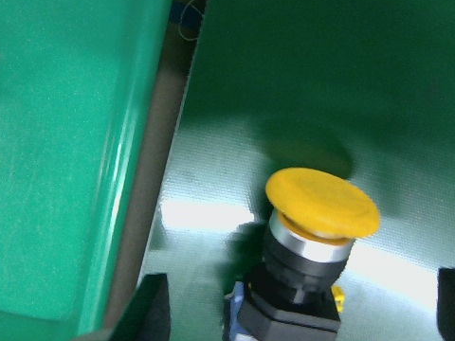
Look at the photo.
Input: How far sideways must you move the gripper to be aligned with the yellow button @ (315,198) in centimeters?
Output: 0.4 right
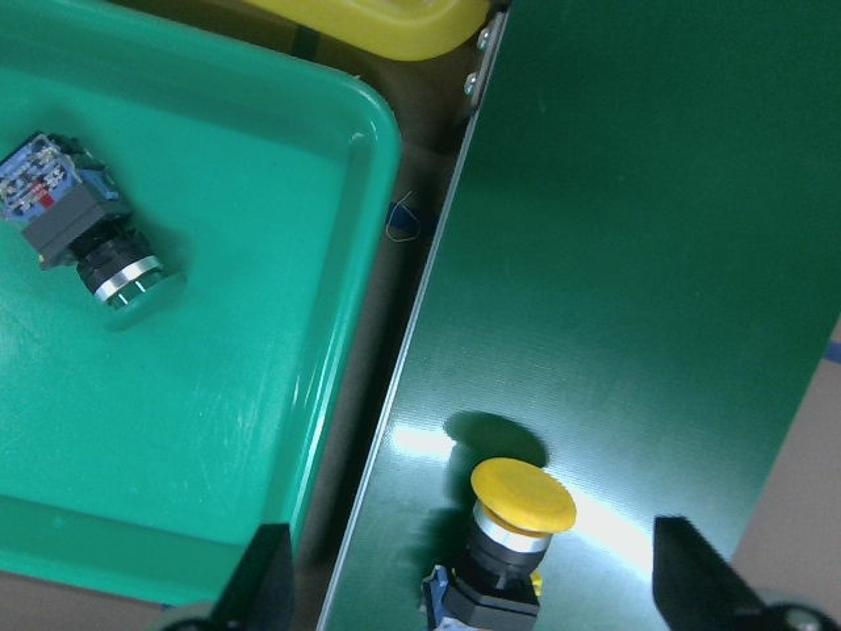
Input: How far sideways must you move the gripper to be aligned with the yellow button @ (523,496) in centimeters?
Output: 2.4 right
